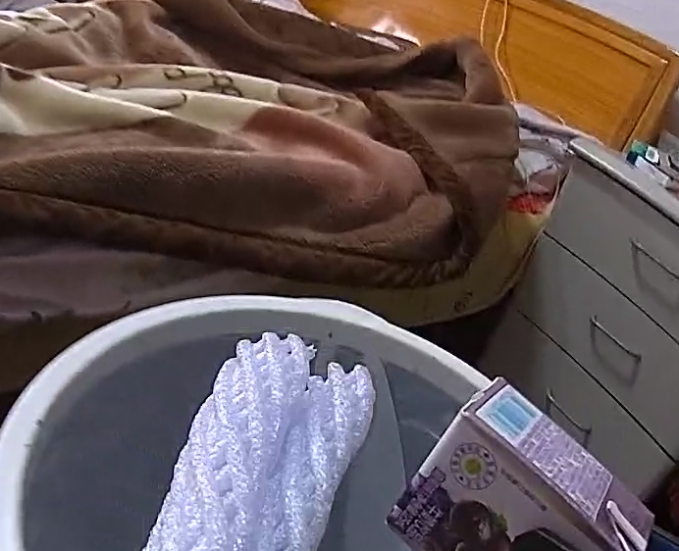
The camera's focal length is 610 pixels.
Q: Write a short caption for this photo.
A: A bundle of white cord and a purple carton on a round surface beside an unmade bed.
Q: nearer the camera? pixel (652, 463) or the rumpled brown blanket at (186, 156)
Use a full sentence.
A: Looking at pixel (652, 463) and the rumpled brown blanket at (186, 156), the camera sits closer to the rumpled brown blanket at (186, 156).
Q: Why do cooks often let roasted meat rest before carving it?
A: Resting helps the meat hold on to more of its juices when it is cut.
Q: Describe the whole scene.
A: In the foreground, a bundle of white braided cord or knitted material lies on a round grey surface with a pale rim, next to a purple and white carton. Behind it is a bed with a rumpled brown and cream blanket and a wooden headboard. A pale set of drawers with metal handles stands to the right of the bed.
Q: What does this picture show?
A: It shows a bedroom with a white braided bundle and a drink-style carton on a round surface, in front of a bed and a chest of drawers.
